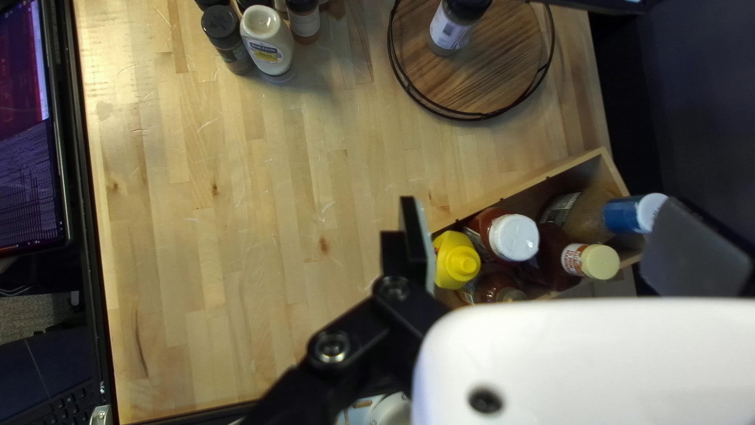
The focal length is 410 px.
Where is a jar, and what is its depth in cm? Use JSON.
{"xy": [501, 232], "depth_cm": 45.6}
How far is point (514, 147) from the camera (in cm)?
62.8
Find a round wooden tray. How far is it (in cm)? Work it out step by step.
Location: (470, 84)
Endpoints: (390, 60), (549, 60)
Size in pixels = 549 - 390 = 159 px
Real size ≈ 24.2 cm
Distance from the camera = focal length · real size / size in pixels = 410 · 24.2 / 159 = 62.4 cm
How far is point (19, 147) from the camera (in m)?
0.589
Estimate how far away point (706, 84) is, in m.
0.652
